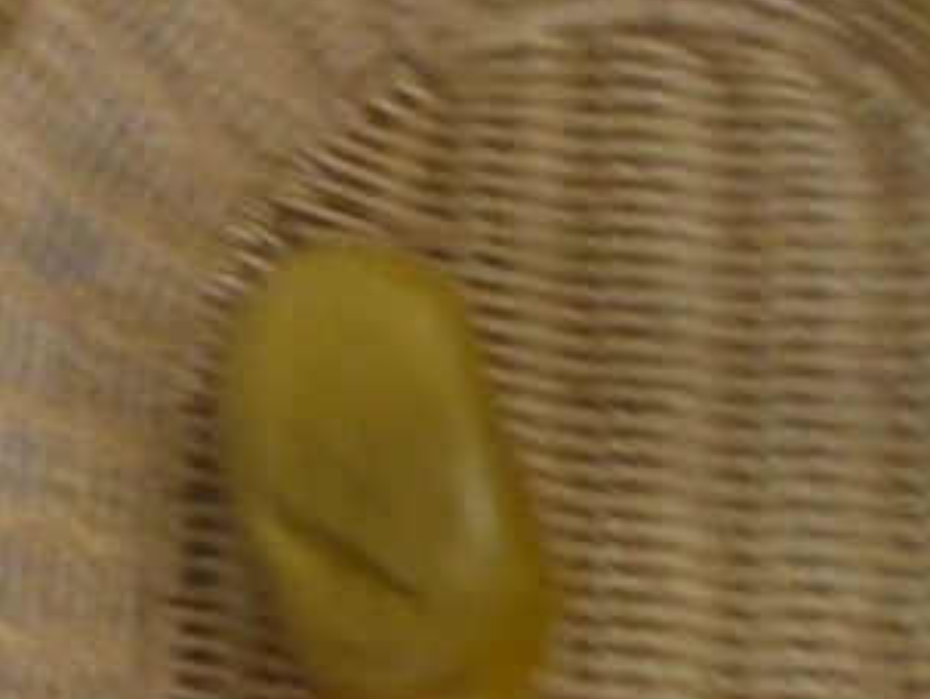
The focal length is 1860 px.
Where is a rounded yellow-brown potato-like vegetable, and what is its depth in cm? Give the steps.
Position in the image: (374, 472)
Opposite edges: (251, 546), (513, 457)
Span in pixels = √((513 - 251)² + (546 - 457)²) = 277 px
Actual span ≈ 4.6 cm
Depth = focal length · actual span / span in pixels = 1860 · 4.6 / 277 = 30.9 cm
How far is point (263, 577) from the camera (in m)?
0.313
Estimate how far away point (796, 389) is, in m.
0.349
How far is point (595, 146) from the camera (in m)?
0.368
